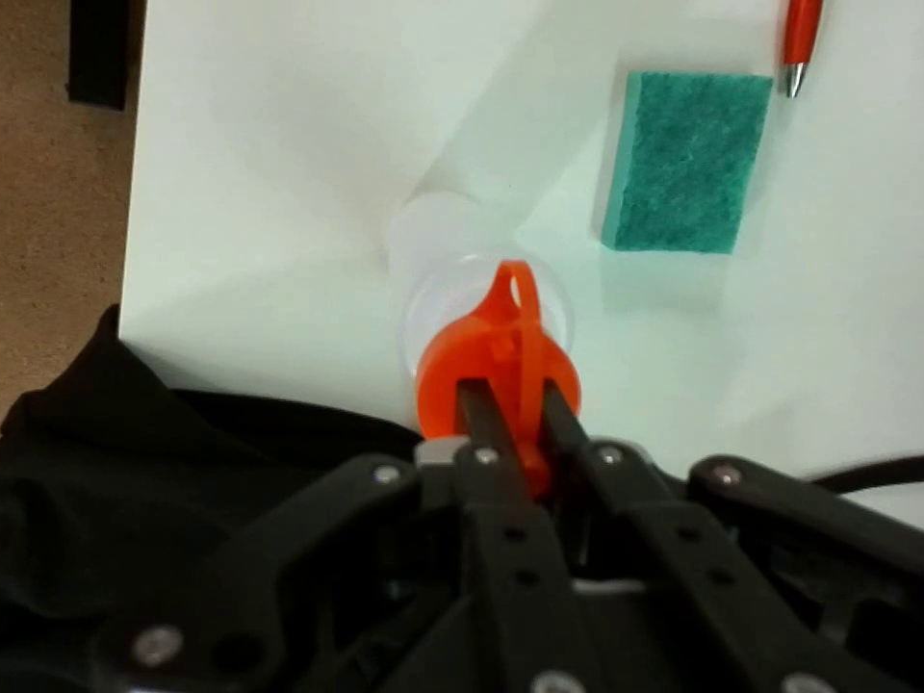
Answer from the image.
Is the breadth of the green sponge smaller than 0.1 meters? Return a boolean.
true
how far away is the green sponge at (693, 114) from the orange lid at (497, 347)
~0.224 meters
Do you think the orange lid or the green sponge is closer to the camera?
the orange lid
